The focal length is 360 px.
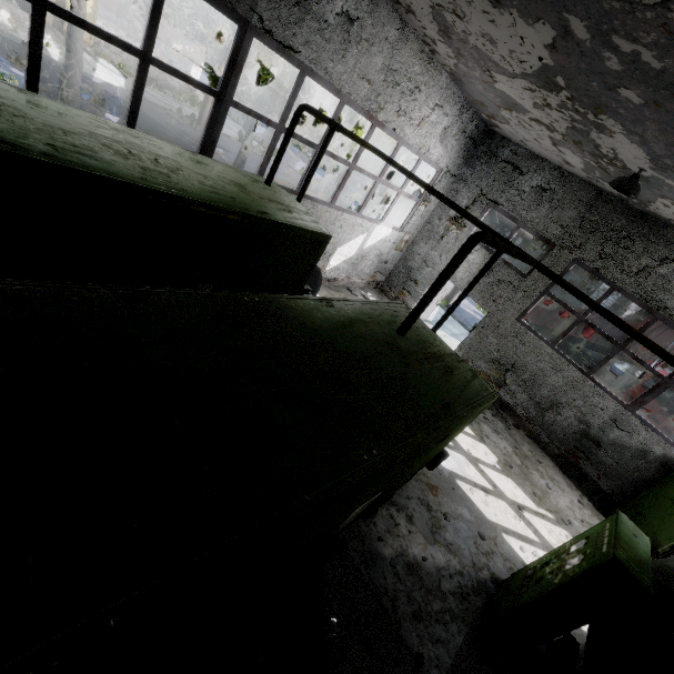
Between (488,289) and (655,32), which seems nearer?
(655,32)

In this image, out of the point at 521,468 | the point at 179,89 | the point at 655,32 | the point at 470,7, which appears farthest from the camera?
the point at 179,89

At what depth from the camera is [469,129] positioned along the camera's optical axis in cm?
1159

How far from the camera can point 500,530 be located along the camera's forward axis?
24.4 ft

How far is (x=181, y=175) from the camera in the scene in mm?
4938

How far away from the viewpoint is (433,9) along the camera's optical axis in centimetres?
637

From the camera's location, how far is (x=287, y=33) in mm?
6575

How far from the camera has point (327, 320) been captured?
3.88 meters

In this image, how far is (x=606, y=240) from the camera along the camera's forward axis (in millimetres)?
10282

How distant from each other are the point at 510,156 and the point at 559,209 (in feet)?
8.13

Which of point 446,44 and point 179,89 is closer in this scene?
point 446,44

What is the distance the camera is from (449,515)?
697cm

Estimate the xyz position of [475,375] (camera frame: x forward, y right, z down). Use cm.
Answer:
(492, 193, 54)

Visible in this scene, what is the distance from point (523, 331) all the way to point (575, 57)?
8328 millimetres

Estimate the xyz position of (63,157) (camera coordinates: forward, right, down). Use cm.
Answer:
(364, -277, -183)

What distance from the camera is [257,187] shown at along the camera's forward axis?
21.2 feet

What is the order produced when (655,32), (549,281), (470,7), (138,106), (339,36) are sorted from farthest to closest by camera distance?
(549,281) → (339,36) → (138,106) → (470,7) → (655,32)

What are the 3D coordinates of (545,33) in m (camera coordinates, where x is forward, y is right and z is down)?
(4.85, 2.84, -4.12)

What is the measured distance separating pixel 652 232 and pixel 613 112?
580cm

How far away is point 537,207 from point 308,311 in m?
10.8

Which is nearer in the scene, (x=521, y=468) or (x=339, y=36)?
(x=339, y=36)

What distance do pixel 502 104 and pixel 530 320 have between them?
1435 cm

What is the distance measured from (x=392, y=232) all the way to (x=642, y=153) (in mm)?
7517
